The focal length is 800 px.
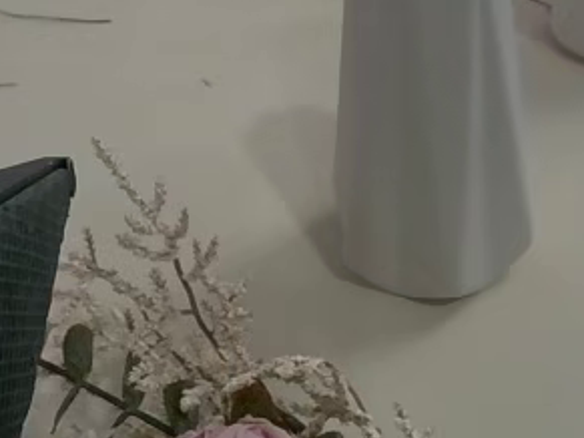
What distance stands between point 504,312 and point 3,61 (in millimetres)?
337

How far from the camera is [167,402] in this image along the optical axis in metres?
0.21

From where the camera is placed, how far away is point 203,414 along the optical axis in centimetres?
20.5

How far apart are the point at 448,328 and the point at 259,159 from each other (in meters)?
0.13

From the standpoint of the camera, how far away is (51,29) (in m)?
0.50

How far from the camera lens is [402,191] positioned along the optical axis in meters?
0.27

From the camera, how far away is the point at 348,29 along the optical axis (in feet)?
0.83

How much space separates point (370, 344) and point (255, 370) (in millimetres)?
90

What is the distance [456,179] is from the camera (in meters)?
0.26

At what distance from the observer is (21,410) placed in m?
0.09

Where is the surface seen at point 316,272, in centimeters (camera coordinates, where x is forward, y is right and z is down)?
(31.7, 0.9, 2.0)

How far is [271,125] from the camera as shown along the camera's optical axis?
0.39 meters

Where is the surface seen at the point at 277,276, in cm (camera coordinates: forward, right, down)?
(31.9, -0.6, 2.2)

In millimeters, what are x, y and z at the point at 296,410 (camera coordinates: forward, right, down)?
(205, 1, 48)

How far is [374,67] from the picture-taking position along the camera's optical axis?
9.76 inches
